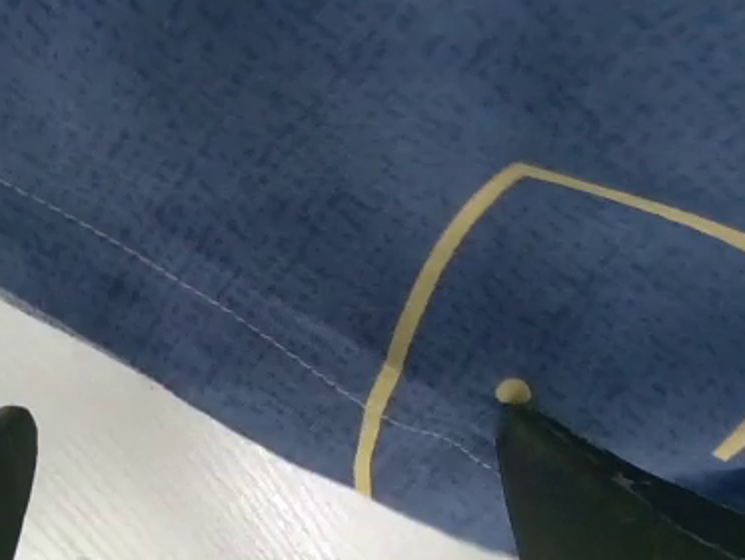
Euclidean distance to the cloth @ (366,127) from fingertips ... 5.6 centimetres
